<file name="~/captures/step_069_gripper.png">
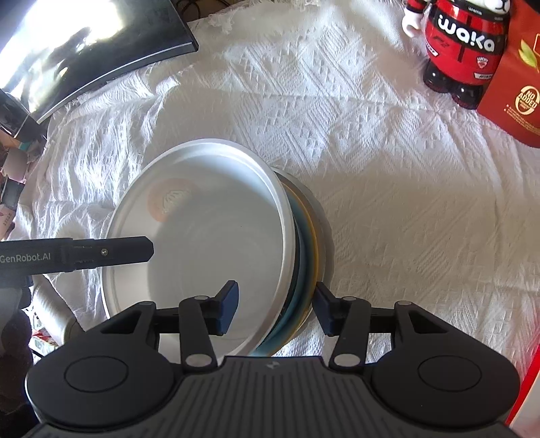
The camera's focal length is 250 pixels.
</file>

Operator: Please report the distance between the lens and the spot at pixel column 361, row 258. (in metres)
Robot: 0.231
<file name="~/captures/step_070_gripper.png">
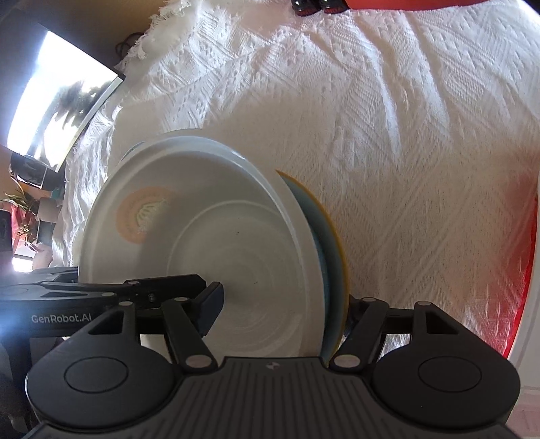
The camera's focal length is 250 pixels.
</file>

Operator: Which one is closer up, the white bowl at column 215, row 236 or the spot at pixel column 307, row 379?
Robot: spot at pixel column 307, row 379
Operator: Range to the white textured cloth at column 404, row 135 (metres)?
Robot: 0.158
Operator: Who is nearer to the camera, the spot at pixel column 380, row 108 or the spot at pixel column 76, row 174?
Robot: spot at pixel column 380, row 108
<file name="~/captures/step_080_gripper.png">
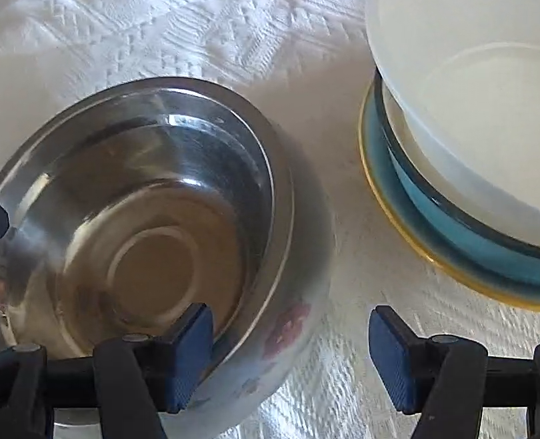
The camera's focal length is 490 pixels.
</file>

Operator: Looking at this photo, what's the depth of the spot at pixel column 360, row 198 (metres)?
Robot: 0.244
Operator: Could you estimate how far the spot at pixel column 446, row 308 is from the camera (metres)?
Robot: 0.202
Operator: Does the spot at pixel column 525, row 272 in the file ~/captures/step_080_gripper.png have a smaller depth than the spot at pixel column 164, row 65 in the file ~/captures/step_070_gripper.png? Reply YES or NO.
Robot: YES
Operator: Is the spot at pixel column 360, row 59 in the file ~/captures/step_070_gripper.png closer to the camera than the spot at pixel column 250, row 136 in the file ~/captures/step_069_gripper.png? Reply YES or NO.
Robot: YES
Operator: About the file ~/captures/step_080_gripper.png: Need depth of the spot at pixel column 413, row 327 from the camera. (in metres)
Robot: 0.203
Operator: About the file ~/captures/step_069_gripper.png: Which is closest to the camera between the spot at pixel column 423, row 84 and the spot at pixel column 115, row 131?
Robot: spot at pixel column 423, row 84
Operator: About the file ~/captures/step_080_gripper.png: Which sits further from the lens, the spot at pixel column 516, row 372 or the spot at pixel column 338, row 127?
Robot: spot at pixel column 338, row 127
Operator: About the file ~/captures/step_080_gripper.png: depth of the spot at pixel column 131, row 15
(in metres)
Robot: 0.378
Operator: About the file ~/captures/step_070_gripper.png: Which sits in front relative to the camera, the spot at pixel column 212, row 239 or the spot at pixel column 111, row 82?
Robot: spot at pixel column 212, row 239
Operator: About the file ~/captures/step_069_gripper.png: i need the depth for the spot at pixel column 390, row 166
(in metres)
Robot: 0.246
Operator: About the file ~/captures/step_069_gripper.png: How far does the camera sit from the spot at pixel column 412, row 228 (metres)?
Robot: 0.223
